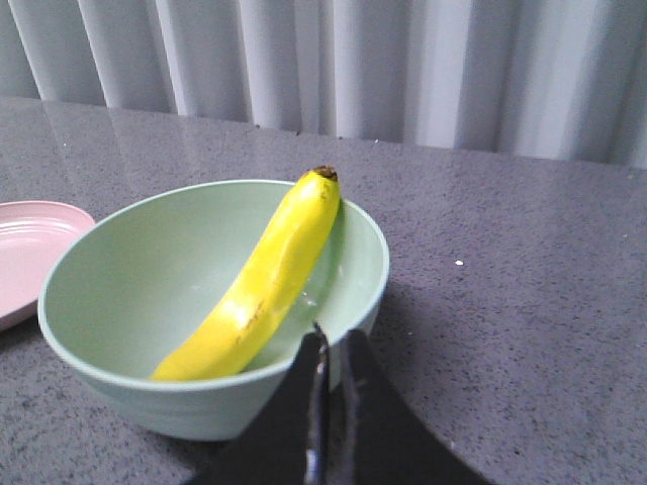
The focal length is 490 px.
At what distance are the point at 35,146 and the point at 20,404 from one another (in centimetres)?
49.0

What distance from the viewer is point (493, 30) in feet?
1.866

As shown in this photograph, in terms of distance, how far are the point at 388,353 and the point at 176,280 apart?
0.163 meters

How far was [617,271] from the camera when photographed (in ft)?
1.371

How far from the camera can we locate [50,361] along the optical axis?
0.351 meters

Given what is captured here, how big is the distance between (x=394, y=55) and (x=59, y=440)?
0.541 metres

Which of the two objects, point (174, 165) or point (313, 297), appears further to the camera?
point (174, 165)

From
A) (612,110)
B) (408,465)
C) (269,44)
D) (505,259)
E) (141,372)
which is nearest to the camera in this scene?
(408,465)

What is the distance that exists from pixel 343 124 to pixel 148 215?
0.396 metres

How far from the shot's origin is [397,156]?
2.068 feet

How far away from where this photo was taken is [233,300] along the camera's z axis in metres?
0.317

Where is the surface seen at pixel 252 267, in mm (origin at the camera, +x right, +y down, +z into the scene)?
(-49, 23, 323)

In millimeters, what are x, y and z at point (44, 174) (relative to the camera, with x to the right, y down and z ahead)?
(-350, -71, 618)

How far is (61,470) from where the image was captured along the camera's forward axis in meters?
0.280

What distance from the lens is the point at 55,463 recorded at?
0.931ft

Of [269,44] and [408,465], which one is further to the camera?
[269,44]

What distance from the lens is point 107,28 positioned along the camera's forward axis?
29.53 inches

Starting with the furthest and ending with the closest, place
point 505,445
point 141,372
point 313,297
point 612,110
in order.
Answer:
point 612,110 > point 313,297 > point 141,372 > point 505,445

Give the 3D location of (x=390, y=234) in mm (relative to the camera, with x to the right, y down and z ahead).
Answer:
(61, 3, 477)

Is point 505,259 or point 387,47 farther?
point 387,47

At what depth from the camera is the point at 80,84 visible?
2.726ft

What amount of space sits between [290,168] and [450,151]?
207mm

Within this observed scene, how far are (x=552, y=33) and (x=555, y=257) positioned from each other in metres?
0.273
